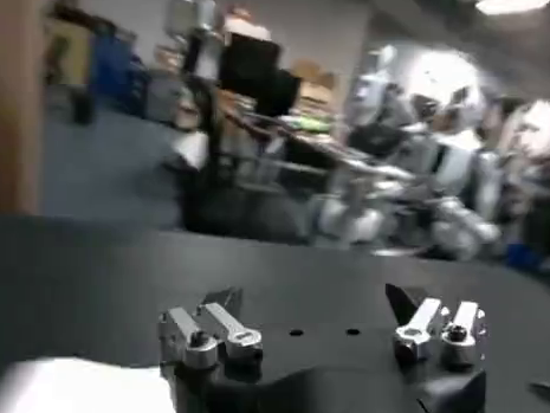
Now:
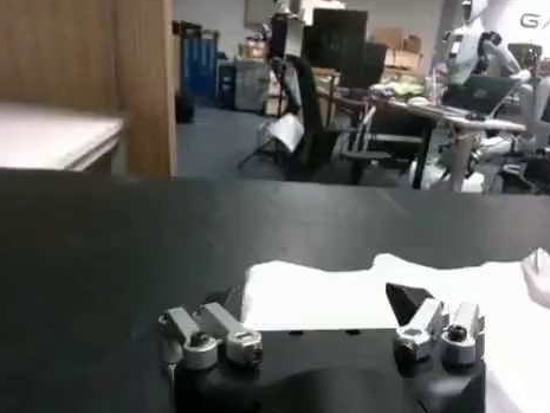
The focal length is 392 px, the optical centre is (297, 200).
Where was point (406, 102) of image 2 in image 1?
[310, 138]
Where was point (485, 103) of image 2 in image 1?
[382, 149]
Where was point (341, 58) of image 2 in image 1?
[253, 86]
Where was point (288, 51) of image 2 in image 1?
[199, 71]
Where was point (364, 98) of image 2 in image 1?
[271, 128]
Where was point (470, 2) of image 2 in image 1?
[378, 54]
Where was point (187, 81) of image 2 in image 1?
[95, 79]
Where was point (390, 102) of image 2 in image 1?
[295, 136]
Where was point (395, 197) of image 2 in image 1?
[260, 255]
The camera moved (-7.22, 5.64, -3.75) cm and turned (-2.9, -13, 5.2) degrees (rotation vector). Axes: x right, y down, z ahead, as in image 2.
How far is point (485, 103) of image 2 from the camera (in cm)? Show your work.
In image 1: (382, 149)
Lens distortion: small
Corrected for the turn = (382, 149) rotated by (2.9, 13, -5.2) degrees = (476, 111)
Parallax in x = 476 - 485 = -9 px, too small to triangulate
Estimated depth ≈ 186.0 cm
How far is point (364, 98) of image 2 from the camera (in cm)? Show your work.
In image 1: (271, 128)
Lens distortion: small
Corrected for the turn = (271, 128) rotated by (2.9, 13, -5.2) degrees = (353, 105)
Parallax in x = 353 - 364 = -11 px
Pixels from centre = 353 - 297 = 56 px
Depth = (focal length · move right - pixels from centre · move ahead) / parallax = (392 · (-7.22) - 56 · (-3.75)) / (-11) = (-2830.24 - (-210)) / (-11) = -2620.24 / (-11) = 238.2 cm
